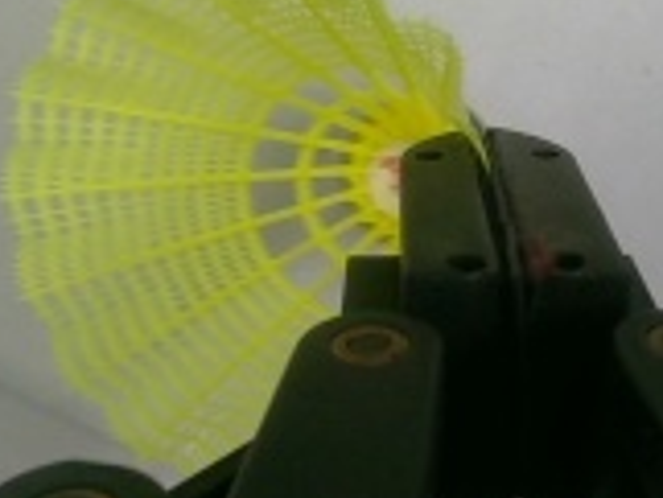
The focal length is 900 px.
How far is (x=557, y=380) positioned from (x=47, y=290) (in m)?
0.107

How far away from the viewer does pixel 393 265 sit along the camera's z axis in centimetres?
10.3

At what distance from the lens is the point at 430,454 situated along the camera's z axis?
67mm

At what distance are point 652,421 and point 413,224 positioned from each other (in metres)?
0.039

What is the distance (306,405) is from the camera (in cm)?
7.3

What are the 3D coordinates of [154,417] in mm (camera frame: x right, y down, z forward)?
(-32, 31, 169)

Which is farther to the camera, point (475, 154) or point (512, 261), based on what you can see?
point (475, 154)

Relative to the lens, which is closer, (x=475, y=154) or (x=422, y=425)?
(x=422, y=425)

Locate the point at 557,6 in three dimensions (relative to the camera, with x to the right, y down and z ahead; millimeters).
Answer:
(45, -48, 173)

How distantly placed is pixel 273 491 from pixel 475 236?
1.66 inches

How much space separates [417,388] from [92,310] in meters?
0.104

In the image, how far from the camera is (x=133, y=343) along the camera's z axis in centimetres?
16.6

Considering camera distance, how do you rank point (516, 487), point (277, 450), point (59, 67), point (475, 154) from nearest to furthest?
point (277, 450) → point (516, 487) → point (475, 154) → point (59, 67)

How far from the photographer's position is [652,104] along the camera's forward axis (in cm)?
18.0

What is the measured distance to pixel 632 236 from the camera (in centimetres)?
18.4

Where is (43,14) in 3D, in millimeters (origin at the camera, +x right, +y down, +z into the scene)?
(-48, -40, 159)

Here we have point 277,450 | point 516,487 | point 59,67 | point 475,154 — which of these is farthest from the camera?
point 59,67

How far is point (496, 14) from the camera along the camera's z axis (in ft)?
0.563

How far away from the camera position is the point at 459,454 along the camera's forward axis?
0.088m

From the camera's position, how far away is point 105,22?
0.518ft

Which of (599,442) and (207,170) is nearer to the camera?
(599,442)

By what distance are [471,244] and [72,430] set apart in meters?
0.105
